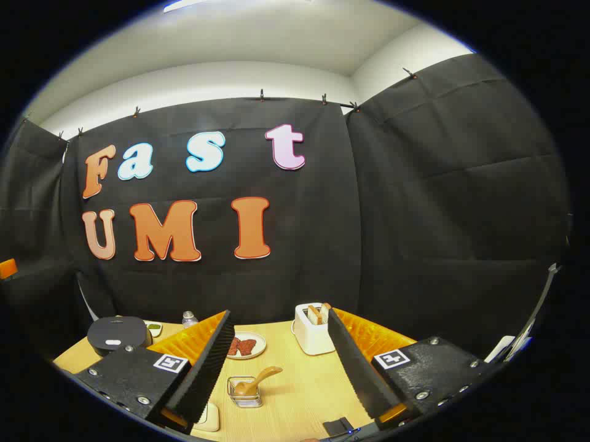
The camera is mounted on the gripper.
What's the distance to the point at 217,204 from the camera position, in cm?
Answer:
~82.8 centimeters.
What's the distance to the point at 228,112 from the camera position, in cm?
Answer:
~85.9 centimeters.
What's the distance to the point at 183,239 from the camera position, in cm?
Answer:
~77.9 centimeters.
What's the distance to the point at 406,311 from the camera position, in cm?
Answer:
~68.5 centimeters.
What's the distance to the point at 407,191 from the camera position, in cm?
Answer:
~75.8 centimeters.
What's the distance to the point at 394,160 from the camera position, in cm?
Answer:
~80.8 centimeters.
